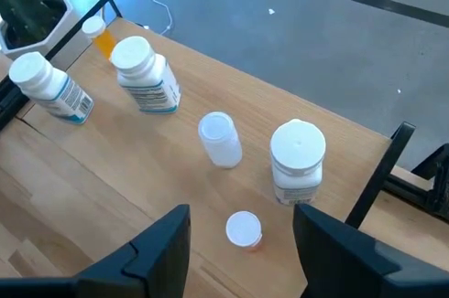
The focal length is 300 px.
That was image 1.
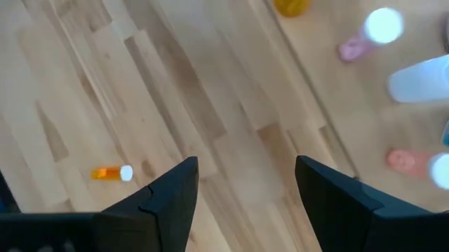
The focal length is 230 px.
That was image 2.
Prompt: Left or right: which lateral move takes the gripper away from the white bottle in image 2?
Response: Left

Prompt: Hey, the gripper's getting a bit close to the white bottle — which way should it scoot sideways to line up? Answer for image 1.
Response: Left

